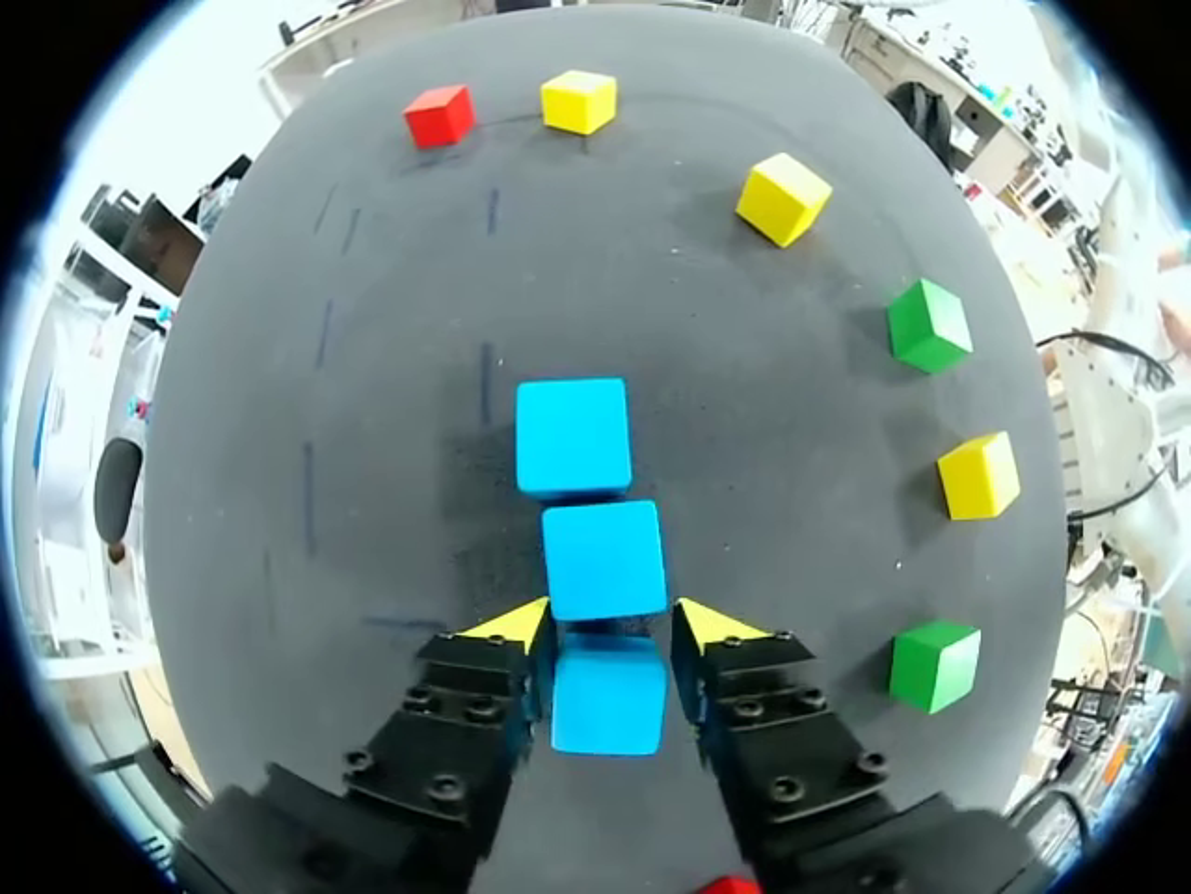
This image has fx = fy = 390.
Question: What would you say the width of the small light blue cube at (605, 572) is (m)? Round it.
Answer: About 0.03 m

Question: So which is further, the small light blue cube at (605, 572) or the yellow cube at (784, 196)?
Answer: The yellow cube

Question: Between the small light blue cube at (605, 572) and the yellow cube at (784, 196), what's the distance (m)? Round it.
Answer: About 0.16 m

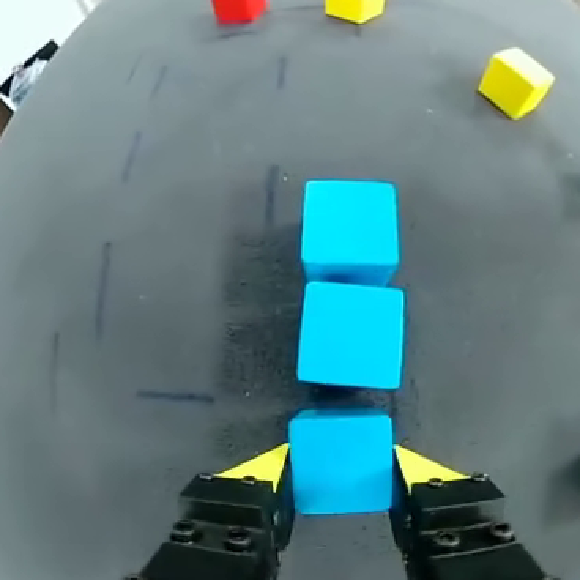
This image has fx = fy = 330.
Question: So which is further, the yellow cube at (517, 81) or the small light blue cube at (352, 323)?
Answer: The yellow cube

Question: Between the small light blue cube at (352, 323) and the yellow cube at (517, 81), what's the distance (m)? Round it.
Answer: About 0.16 m

